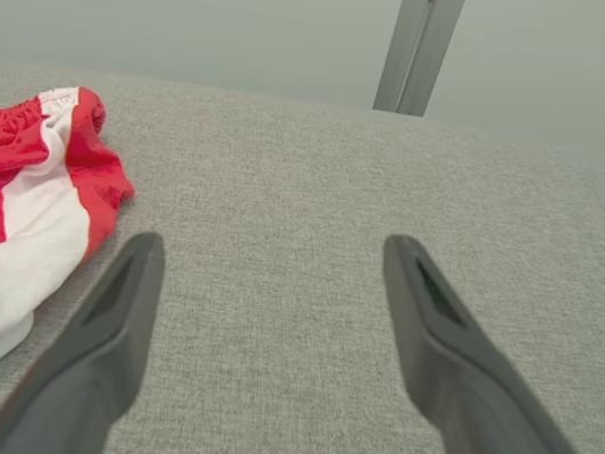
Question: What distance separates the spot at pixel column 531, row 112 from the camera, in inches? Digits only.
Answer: 31.4

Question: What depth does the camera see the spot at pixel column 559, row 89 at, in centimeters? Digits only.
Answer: 77.7

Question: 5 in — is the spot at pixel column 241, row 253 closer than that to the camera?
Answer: no

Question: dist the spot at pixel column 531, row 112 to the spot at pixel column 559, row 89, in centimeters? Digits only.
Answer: 4.5

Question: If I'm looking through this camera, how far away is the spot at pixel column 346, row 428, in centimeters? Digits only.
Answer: 20.6

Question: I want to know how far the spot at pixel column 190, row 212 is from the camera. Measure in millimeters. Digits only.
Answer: 286

